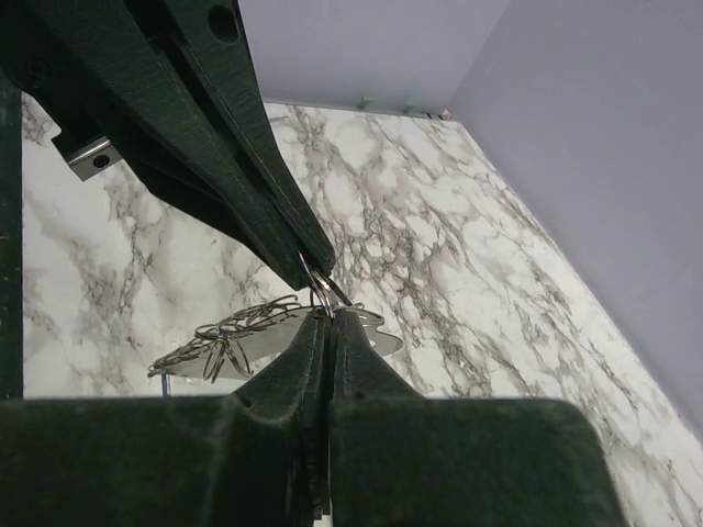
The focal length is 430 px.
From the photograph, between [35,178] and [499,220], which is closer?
[35,178]

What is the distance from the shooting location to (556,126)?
697mm

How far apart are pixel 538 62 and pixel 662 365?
1.668 ft

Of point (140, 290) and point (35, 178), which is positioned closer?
point (140, 290)

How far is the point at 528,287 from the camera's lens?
0.614 m

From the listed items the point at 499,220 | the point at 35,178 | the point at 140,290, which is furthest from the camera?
the point at 499,220

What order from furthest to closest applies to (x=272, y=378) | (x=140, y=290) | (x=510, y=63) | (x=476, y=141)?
(x=476, y=141)
(x=510, y=63)
(x=140, y=290)
(x=272, y=378)

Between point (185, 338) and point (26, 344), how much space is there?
11.7 centimetres

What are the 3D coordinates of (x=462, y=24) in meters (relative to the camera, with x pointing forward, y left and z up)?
(0.746, -0.189, 0.423)

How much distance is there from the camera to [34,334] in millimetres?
340

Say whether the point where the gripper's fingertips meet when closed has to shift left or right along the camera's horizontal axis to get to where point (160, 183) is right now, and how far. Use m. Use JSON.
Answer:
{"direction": "left", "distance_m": 0.068}

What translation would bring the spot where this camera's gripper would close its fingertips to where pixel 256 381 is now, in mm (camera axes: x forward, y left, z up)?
(-63, 14, -3)

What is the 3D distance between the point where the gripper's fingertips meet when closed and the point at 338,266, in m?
0.354

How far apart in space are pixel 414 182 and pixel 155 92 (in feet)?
1.883

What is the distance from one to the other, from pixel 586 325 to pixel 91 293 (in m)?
0.610

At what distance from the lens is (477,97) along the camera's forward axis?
83.0cm

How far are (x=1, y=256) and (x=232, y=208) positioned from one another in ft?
1.179

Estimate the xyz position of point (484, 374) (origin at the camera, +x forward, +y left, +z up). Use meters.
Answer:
(0.485, -0.147, -0.122)

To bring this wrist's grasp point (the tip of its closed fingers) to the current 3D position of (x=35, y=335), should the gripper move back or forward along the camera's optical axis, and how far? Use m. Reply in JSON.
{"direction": "forward", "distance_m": 0.190}

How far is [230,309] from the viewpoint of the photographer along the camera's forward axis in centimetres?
41.6

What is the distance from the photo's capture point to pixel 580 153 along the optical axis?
66.7 centimetres

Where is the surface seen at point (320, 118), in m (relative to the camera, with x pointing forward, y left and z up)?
(0.675, 0.055, 0.234)

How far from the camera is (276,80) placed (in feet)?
2.279

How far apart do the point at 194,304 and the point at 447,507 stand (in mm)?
411

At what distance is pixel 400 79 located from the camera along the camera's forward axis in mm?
790

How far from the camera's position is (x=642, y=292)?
0.611m

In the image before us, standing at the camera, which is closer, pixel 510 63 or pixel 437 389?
pixel 437 389
